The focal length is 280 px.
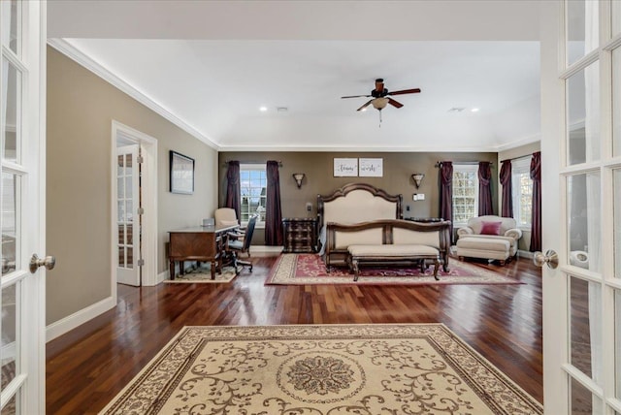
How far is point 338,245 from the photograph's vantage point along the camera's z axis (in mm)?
4570

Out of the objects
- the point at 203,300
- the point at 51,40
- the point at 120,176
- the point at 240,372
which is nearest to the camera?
the point at 240,372

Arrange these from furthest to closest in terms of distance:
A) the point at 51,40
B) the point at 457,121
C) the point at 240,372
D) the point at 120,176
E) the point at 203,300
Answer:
the point at 457,121 > the point at 120,176 > the point at 203,300 > the point at 51,40 > the point at 240,372

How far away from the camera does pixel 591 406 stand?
2.72ft

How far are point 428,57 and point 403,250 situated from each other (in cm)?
262

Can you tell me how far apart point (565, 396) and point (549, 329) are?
20 cm

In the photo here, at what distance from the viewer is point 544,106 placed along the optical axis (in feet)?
3.32

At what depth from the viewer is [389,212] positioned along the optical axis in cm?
664

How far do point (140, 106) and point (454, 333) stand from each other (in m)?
4.32

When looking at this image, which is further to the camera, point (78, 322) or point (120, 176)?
point (120, 176)

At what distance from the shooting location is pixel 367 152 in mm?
6914

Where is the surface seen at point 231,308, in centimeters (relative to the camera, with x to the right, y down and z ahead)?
(-84, 108, 302)

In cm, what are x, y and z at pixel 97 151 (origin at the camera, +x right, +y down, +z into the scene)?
(-217, -57, 288)

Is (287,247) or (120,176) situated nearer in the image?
(120,176)

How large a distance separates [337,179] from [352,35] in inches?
187

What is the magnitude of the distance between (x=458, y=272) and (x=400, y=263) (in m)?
1.05

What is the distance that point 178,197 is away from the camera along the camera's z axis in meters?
4.68

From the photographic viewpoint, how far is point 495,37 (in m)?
2.21

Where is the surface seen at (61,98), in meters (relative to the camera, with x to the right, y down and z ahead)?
(-2.15, -0.94, 2.44)

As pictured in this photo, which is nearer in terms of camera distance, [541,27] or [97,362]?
[541,27]

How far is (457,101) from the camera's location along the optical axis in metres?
5.23

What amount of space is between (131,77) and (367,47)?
109 inches

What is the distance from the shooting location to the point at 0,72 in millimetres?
721
